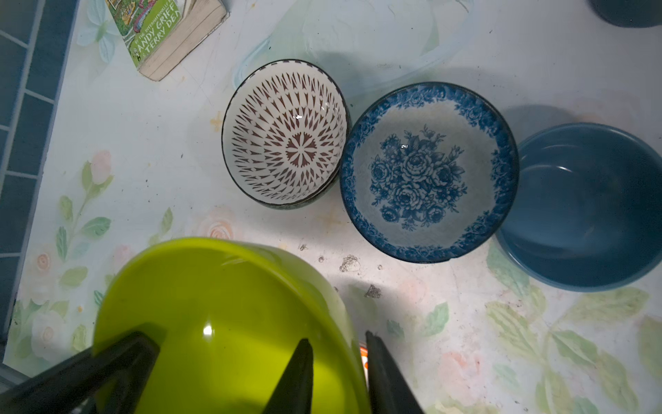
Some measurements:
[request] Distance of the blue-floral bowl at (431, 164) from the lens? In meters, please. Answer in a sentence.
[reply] The range from the camera to the blue-floral bowl at (431, 164) is 0.20 meters.
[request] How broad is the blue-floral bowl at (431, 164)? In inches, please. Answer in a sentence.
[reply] The true width of the blue-floral bowl at (431, 164) is 5 inches.
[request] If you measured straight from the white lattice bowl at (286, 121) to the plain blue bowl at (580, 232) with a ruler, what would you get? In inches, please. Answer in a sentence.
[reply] The vector from the white lattice bowl at (286, 121) to the plain blue bowl at (580, 232) has a length of 11 inches.
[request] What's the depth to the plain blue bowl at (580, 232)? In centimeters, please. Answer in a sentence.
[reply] The z-distance from the camera to the plain blue bowl at (580, 232) is 20 centimeters.
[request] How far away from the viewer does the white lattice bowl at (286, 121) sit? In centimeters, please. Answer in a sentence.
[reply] The white lattice bowl at (286, 121) lies at roughly 24 centimeters from the camera.
